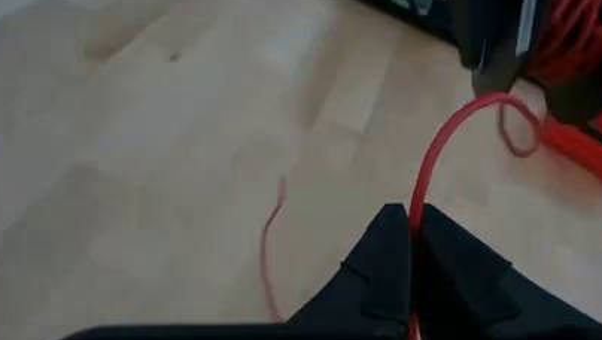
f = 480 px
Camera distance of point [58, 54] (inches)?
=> 15.5 inches
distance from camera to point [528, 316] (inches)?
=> 2.2 inches
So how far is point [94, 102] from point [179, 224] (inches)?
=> 4.8 inches
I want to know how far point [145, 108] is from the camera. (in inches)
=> 15.1 inches
